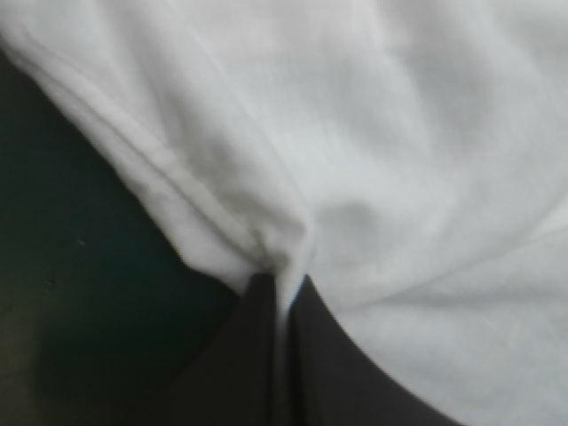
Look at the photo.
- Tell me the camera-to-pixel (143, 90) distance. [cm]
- ~11.4 cm
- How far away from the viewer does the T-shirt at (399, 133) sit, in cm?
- ~12.9 cm
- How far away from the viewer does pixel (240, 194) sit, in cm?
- ~11.4 cm
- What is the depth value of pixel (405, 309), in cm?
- ~12.5 cm
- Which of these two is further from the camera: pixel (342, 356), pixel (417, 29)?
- Pixel (417, 29)
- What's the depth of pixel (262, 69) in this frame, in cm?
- ~12.4 cm
